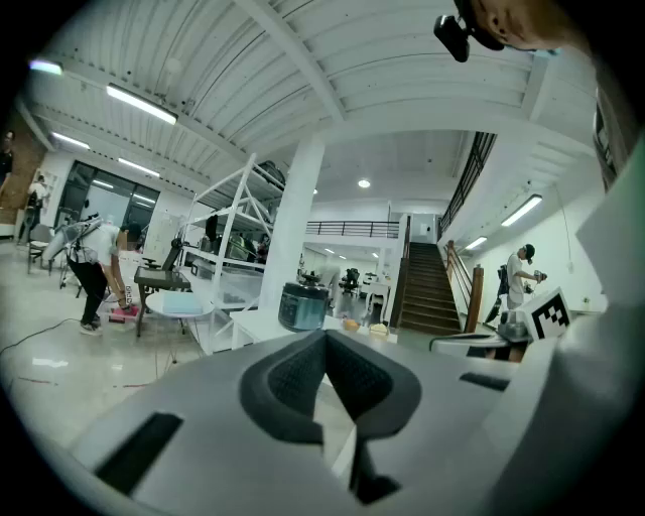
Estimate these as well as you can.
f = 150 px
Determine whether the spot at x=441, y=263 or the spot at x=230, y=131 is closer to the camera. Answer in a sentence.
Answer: In the comparison between the spot at x=441, y=263 and the spot at x=230, y=131, the closer to the camera is the spot at x=230, y=131.
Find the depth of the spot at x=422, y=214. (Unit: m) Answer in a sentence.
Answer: Judging by eye, the spot at x=422, y=214 is 6.72 meters from the camera.
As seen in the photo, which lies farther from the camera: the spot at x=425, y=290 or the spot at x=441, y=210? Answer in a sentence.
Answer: Between the spot at x=425, y=290 and the spot at x=441, y=210, the object deeper in the scene is the spot at x=441, y=210.
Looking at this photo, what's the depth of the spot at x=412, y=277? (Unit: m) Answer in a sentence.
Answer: The camera is separated from the spot at x=412, y=277 by 3.87 meters.
